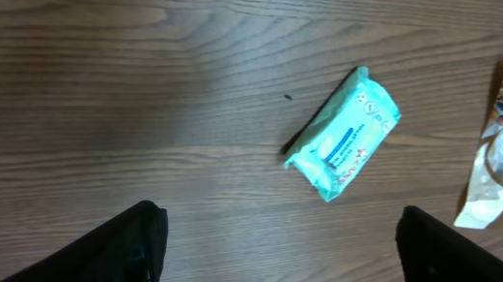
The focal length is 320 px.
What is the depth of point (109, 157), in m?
0.28
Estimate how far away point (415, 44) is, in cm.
34.0
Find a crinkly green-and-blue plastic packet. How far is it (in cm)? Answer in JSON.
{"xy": [330, 151], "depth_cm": 30.9}
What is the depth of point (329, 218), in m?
0.36
